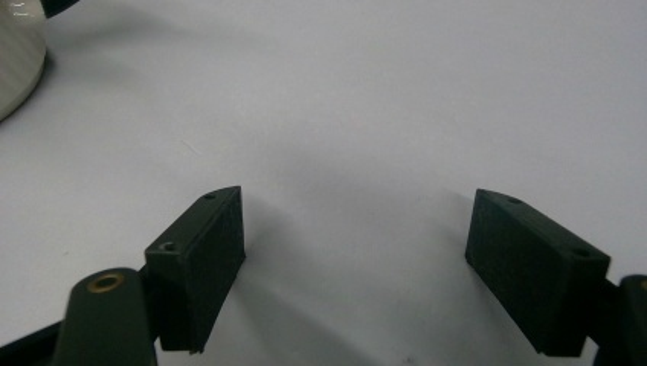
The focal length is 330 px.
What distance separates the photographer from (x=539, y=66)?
146mm

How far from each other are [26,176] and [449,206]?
5.83 inches

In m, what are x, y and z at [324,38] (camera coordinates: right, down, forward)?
(0.000, -0.067, 0.154)

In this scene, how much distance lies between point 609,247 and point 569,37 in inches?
4.20

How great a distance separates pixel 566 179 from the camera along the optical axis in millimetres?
116

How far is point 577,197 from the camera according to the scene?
113mm

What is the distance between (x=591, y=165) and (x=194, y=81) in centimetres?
15.7

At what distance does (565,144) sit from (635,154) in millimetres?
24

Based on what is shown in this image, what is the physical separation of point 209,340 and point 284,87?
0.319 feet

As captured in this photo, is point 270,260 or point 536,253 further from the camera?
point 270,260

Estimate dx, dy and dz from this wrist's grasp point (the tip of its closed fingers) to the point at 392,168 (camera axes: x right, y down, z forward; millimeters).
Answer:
(16, -12, 6)

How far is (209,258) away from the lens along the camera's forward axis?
6.8 cm

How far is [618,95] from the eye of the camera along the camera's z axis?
0.449 feet

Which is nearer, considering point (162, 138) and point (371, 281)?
point (371, 281)

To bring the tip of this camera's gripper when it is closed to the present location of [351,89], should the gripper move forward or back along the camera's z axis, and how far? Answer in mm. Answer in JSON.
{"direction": "forward", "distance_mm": 26}

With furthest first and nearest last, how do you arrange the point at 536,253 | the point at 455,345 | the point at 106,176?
the point at 106,176
the point at 455,345
the point at 536,253

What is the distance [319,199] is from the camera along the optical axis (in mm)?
112

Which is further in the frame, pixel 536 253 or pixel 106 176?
pixel 106 176

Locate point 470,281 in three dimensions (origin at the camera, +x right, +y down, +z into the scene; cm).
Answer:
(4.4, 2.9, 9.8)

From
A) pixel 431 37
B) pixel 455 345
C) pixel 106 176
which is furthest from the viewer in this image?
pixel 431 37

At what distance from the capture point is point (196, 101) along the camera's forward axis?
0.135m

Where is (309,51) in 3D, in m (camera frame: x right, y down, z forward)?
(-0.006, -0.060, 0.150)

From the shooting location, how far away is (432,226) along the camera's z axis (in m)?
0.107

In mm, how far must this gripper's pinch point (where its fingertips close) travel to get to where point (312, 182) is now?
15

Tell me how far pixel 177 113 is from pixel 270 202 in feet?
0.184

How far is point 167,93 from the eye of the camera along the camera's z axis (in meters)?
0.137

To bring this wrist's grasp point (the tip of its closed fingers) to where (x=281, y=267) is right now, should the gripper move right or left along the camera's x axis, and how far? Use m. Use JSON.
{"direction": "left", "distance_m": 0.021}
